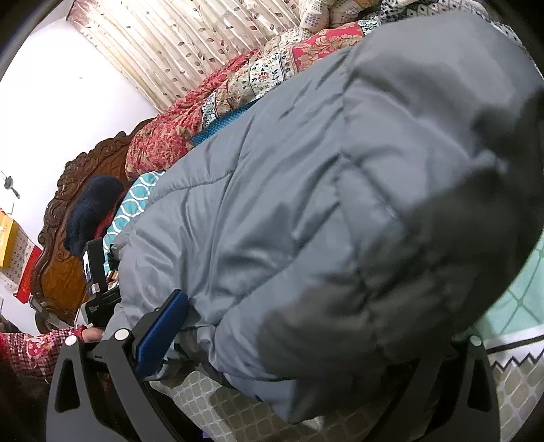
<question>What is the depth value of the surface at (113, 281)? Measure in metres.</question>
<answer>Approximately 0.566 metres.</answer>
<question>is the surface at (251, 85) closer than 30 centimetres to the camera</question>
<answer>No.</answer>
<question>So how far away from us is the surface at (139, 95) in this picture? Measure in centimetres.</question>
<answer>I'd say 118.0 centimetres.</answer>
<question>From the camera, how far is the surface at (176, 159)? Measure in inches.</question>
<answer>The camera is 35.4 inches from the surface at (176, 159).</answer>
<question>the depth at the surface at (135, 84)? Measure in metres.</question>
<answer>About 1.104 metres from the camera.</answer>
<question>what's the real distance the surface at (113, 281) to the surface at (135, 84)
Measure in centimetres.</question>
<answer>It's about 158.9 centimetres.</answer>
